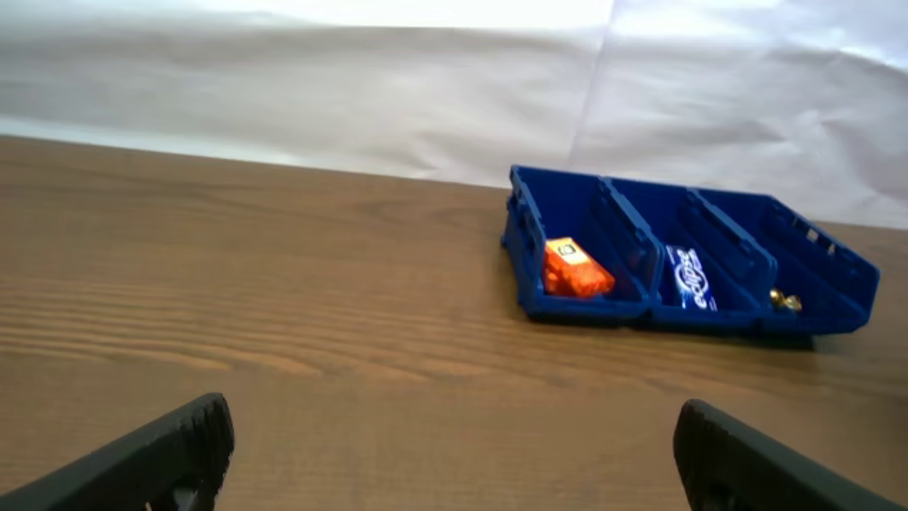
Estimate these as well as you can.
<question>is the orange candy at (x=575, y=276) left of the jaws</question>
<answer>no</answer>
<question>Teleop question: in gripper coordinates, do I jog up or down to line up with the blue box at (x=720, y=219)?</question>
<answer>down</answer>
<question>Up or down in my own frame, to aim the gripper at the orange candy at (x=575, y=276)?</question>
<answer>down</answer>
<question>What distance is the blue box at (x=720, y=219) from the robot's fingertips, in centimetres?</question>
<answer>~42.9 centimetres</answer>
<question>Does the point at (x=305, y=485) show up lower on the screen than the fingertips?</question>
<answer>yes</answer>
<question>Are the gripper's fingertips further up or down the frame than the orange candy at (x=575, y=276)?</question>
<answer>down</answer>
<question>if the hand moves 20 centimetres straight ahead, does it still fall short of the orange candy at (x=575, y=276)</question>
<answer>yes</answer>
